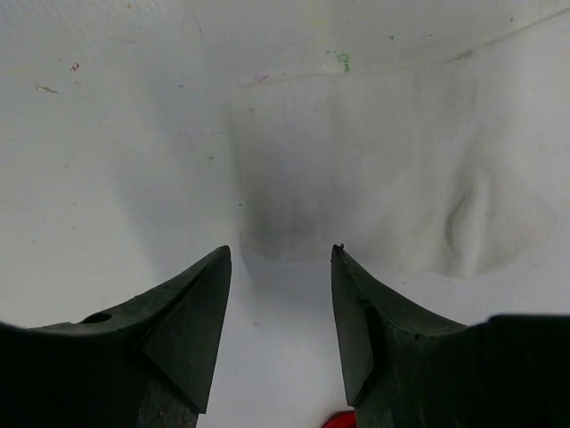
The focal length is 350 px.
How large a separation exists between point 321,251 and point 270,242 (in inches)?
1.00

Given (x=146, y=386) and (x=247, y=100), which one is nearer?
(x=146, y=386)

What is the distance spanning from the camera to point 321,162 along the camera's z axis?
14.7 centimetres

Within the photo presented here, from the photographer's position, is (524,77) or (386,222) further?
(386,222)

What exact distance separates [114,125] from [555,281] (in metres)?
0.24

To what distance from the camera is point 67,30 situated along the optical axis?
115 mm

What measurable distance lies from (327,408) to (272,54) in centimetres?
23.7

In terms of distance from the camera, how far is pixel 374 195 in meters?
0.16

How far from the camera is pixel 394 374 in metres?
0.06

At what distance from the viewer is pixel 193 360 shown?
0.10 metres

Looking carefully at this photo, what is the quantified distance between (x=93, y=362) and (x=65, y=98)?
0.11m

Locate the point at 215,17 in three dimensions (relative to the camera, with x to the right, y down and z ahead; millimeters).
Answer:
(-26, -65, 116)

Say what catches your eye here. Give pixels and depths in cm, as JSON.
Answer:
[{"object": "plain white sock", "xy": [374, 178], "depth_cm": 15.2}]

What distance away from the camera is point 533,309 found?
207 millimetres

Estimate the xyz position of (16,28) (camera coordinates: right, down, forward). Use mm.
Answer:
(-90, -60, 114)

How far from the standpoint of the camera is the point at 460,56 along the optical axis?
12.7cm

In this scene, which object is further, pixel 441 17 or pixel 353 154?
pixel 353 154

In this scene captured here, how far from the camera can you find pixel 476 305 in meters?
0.20
